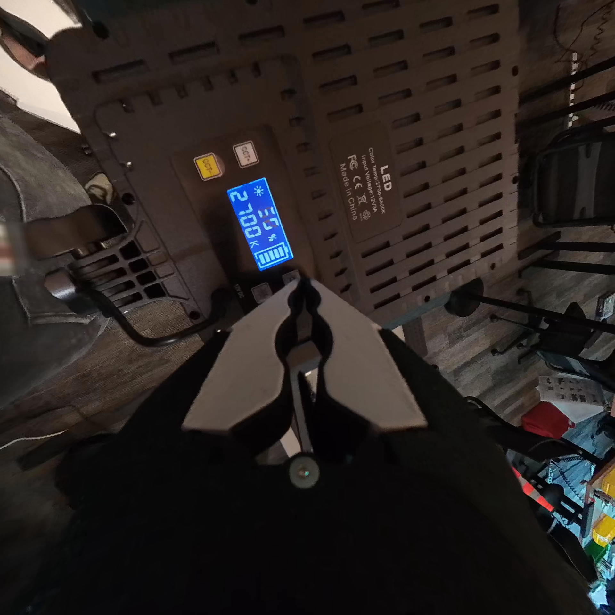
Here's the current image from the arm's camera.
camera to the yellow button near (208, 166) distance pls
Use millimetres.
Roughly 131 mm from the viewpoint.
Tell me the distance between the lit blue display near (259, 224) and point (11, 52). Use millimetres.
Just about 200 mm.
Which object, the lit blue display near (259, 224) or point (607, 308), has more distance to the camera?
Point (607, 308) is further away.
Measure the straight-line distance from the yellow button near (208, 166) to the white button near (246, 154). Use millimetres.
approx 21 mm
